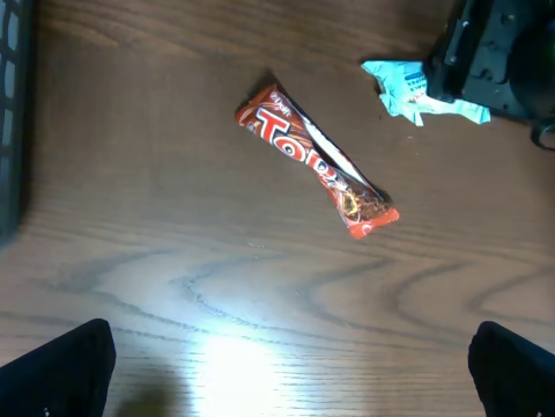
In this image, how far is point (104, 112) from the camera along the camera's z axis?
1.132ft

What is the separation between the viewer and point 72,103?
13.44 inches

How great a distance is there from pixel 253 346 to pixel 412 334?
0.166 meters

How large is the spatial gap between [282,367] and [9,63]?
0.348 meters

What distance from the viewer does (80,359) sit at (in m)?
0.086

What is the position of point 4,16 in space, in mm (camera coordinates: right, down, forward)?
(-195, -137, 273)

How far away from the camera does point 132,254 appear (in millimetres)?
351

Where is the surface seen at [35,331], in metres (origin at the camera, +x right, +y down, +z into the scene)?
(-0.217, 0.111, 0.341)

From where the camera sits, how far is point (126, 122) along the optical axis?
34.8 cm

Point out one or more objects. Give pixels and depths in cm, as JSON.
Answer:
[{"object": "red chocolate bar", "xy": [316, 160], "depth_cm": 33.0}]

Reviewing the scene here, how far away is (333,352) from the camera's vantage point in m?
0.379

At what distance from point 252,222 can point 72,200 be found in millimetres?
164

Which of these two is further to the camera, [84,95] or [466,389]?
[466,389]

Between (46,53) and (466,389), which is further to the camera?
(466,389)

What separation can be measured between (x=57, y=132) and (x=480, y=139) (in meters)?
0.418

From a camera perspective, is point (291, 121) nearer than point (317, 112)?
Yes

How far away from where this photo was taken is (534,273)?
40.8 cm

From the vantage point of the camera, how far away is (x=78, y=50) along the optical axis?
1.119 feet
